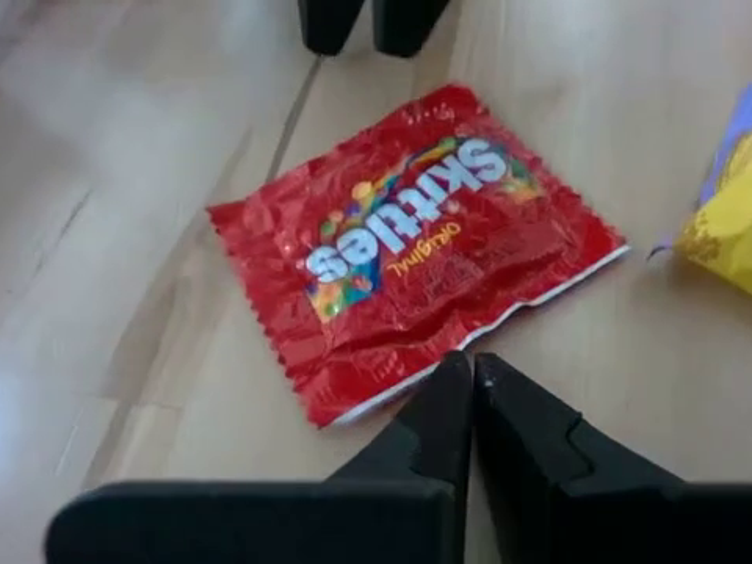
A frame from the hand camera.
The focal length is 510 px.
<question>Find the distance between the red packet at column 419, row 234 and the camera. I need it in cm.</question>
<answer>12.4 centimetres</answer>
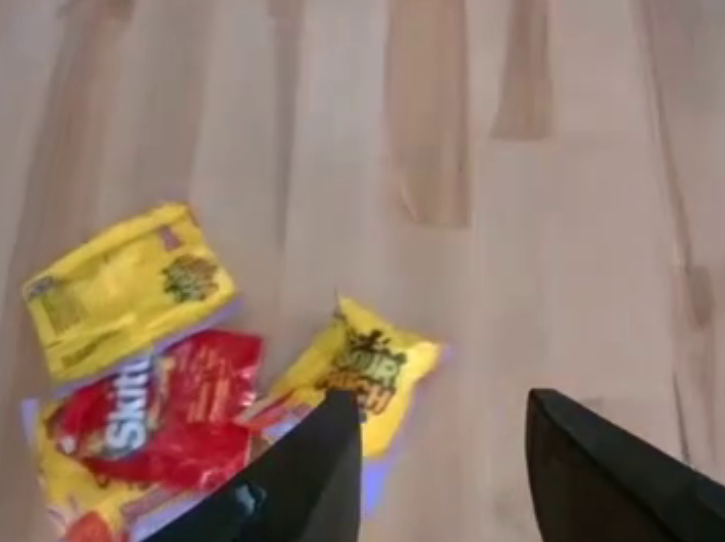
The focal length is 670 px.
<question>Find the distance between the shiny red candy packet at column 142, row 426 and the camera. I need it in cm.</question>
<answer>24.9 centimetres</answer>
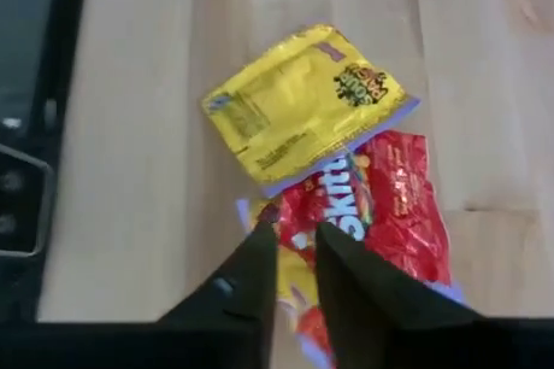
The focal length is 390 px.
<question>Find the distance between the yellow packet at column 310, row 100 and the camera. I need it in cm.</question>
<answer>18.1 centimetres</answer>
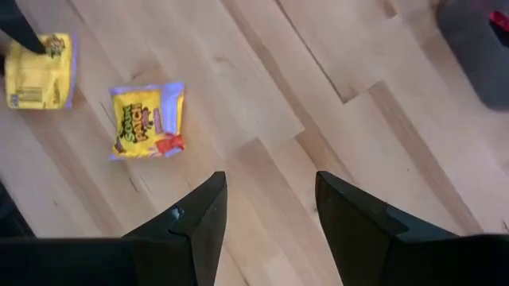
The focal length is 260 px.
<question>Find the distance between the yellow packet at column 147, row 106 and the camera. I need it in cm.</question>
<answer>25.3 centimetres</answer>
